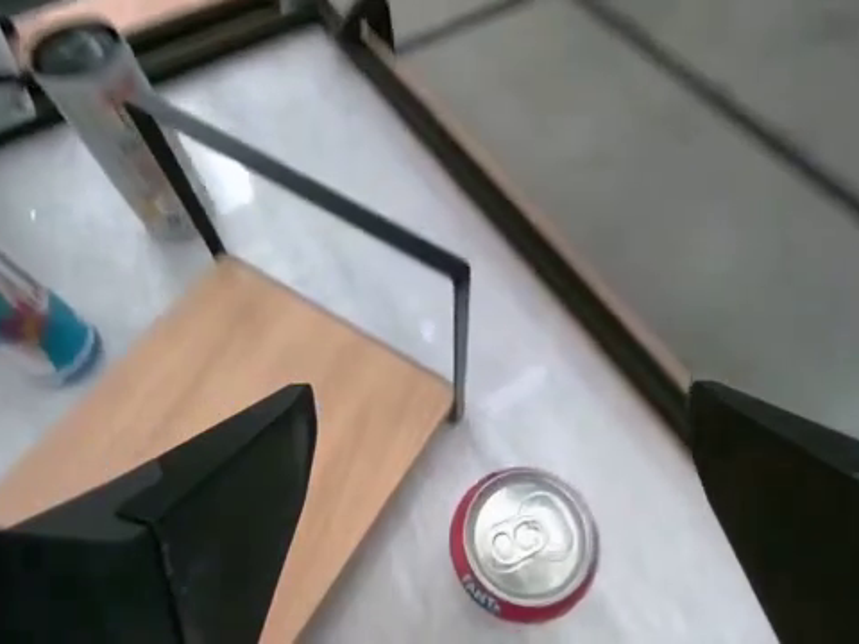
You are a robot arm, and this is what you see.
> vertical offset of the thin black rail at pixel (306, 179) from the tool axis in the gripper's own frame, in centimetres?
up: 2.4 centimetres
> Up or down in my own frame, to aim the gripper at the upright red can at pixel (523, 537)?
down
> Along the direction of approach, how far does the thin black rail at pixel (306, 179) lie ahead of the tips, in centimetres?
17.6 centimetres
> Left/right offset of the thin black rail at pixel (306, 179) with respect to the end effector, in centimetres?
left: 7.6 centimetres
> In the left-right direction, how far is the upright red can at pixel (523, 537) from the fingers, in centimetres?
right: 2.1 centimetres
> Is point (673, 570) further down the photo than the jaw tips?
yes
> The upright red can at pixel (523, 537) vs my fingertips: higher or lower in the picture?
lower
